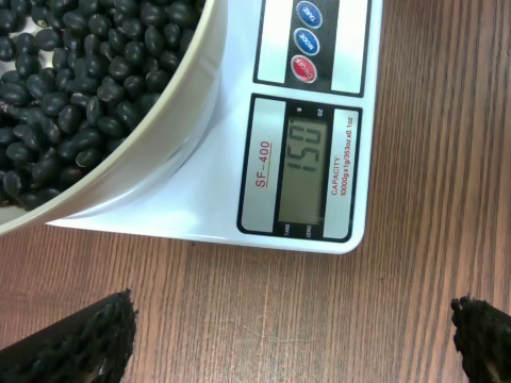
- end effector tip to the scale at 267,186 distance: 8 centimetres
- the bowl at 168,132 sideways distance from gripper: 4 centimetres to the left
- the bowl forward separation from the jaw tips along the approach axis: 3 centimetres
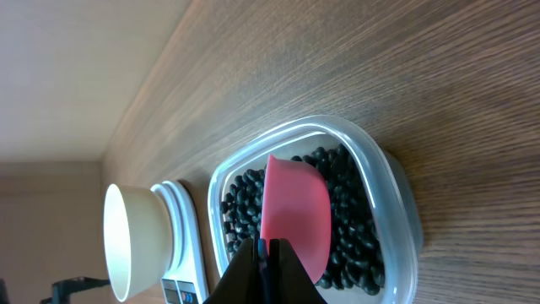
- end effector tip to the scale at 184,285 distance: 38 centimetres
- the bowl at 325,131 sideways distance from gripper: 3 centimetres to the right
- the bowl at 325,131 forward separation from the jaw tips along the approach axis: 6 centimetres
